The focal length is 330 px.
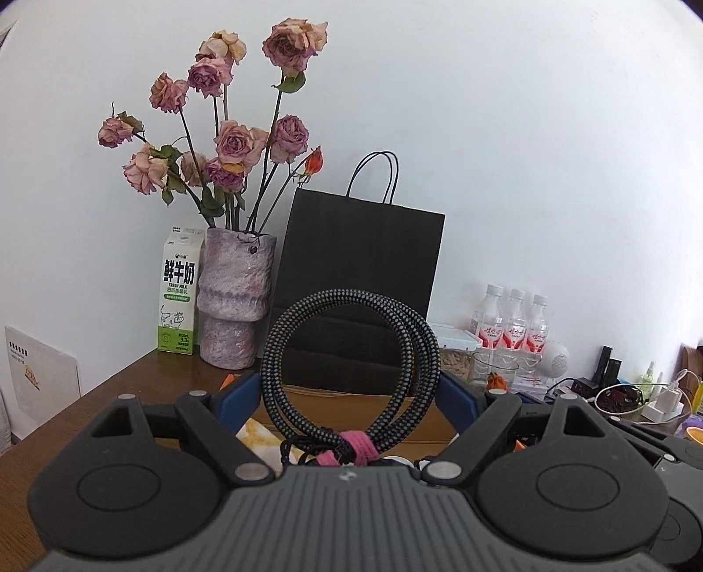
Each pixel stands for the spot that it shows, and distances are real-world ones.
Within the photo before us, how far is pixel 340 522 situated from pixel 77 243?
2.926 feet

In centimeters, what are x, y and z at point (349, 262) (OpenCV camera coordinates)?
(0.0, -5.1, 52.4)

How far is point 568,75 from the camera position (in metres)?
0.567

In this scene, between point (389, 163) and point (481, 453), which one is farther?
point (389, 163)

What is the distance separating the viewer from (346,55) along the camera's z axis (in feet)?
1.839

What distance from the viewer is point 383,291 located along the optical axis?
526 millimetres

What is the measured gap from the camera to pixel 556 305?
64.9 cm

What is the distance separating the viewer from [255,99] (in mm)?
570

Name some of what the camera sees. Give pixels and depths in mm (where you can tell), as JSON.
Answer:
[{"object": "milk carton", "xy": [178, 291], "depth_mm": 534}, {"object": "coiled black braided cable", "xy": [352, 297]}, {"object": "cardboard box", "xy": [347, 407], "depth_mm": 393}, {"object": "yellow plush", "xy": [255, 434], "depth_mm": 234}]

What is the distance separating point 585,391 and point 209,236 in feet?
2.853

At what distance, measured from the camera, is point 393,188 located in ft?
1.969

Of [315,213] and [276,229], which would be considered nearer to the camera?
[315,213]

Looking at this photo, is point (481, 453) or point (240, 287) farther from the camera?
point (240, 287)

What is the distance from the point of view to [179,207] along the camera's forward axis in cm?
60.4

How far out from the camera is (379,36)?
553 millimetres

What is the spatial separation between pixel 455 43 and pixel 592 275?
25.14 inches

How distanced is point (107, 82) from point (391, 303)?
0.933 meters

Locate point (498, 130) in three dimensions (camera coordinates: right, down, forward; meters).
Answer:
(0.322, -0.355, 0.592)
